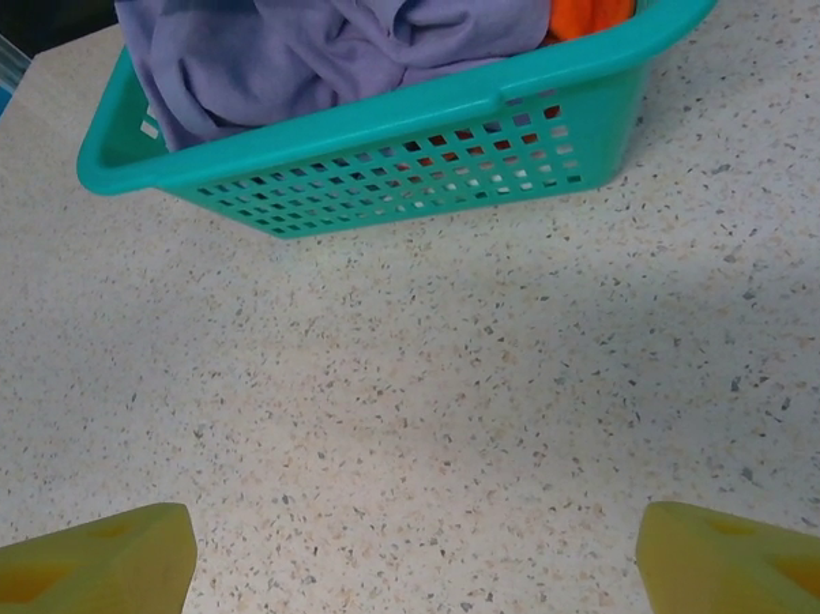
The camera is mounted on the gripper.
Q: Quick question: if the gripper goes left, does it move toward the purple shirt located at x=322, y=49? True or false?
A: True.
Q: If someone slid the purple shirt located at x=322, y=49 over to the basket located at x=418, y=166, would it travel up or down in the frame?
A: Down.
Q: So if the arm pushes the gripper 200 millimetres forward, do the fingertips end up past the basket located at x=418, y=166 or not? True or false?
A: True.
